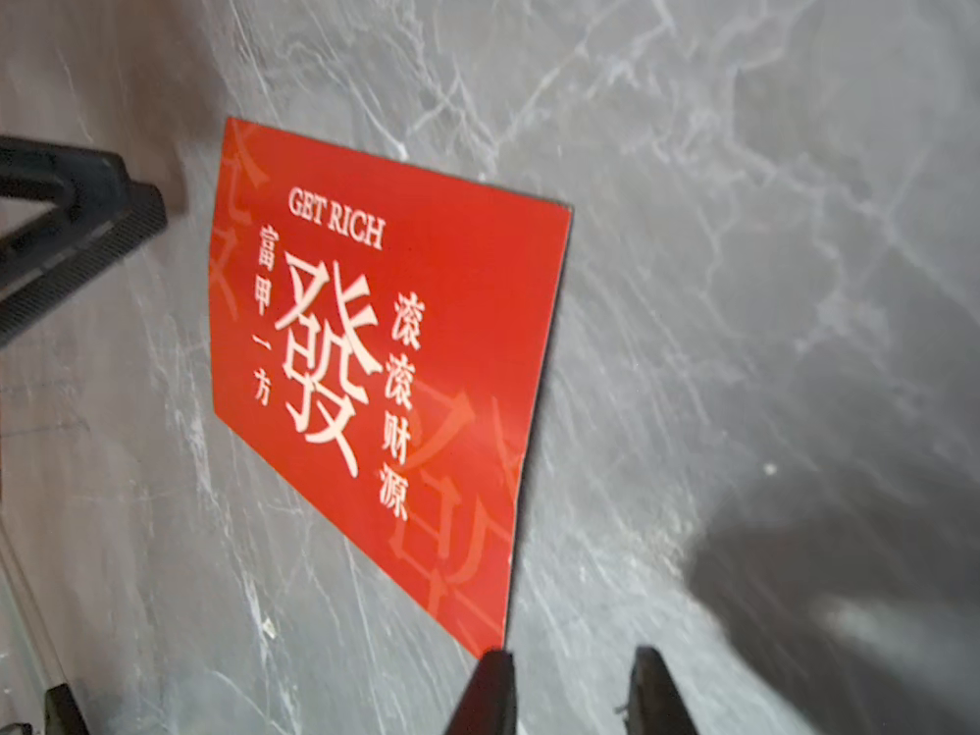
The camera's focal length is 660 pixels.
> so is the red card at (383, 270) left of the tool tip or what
Yes.
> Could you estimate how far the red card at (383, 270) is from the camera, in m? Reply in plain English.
From where the picture was taken, the red card at (383, 270) is about 0.16 m away.
